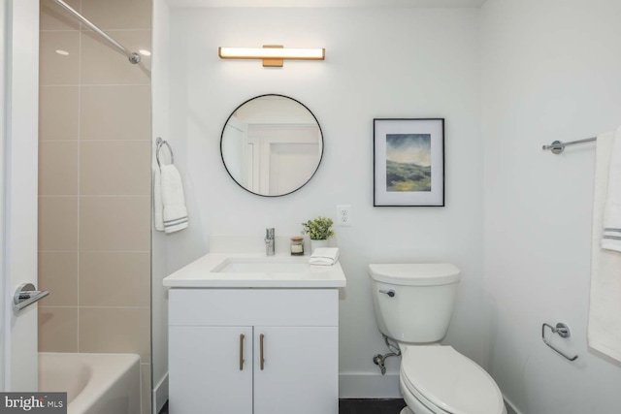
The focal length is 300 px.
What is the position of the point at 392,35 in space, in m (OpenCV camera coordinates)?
(0.48, -1.01, 1.78)

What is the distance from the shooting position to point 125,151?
1586mm

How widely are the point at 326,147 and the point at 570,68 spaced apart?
1.12 meters

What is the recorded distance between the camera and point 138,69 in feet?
5.18

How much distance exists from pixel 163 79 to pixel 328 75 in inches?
37.2

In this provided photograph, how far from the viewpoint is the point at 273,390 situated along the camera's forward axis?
1271mm

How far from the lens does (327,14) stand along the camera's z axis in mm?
1773

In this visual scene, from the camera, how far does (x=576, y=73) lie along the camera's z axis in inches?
45.5

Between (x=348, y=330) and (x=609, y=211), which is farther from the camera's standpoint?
(x=348, y=330)

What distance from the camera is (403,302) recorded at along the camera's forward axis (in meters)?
1.51

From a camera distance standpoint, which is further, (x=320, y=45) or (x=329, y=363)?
(x=320, y=45)

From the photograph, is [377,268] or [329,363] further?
[377,268]

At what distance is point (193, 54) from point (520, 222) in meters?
1.99

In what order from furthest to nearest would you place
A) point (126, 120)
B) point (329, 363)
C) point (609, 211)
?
1. point (126, 120)
2. point (329, 363)
3. point (609, 211)

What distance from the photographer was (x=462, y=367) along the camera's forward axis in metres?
1.28

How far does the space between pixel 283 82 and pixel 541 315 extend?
1760 mm

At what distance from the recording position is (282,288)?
1.27m

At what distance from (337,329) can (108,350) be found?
49.2 inches

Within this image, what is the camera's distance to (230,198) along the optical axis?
1.80 m

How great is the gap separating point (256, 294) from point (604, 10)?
1.64 m

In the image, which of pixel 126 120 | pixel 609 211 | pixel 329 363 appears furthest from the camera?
pixel 126 120

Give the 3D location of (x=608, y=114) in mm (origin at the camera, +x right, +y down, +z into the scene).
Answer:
(1024, -316, 1039)

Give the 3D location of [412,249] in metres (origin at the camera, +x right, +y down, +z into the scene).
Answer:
(0.61, 0.25, 1.80)
